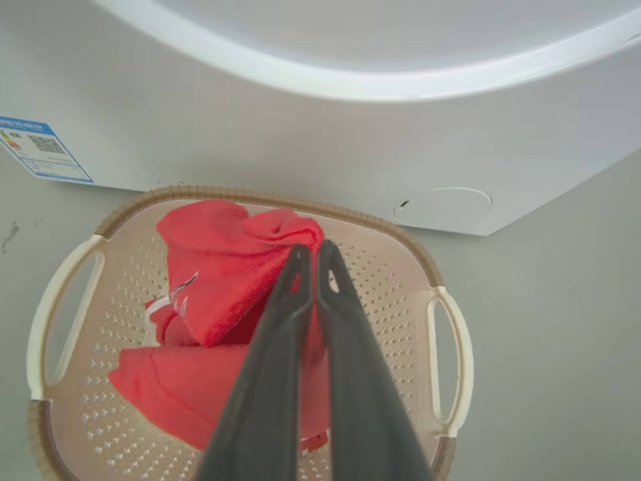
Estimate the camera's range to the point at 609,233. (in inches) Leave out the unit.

22.4

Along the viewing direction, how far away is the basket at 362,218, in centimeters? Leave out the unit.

31.1

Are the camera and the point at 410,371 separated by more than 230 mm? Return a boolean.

True

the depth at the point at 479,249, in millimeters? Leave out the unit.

508

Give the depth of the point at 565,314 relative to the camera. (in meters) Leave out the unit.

0.491

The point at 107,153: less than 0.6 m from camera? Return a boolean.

True

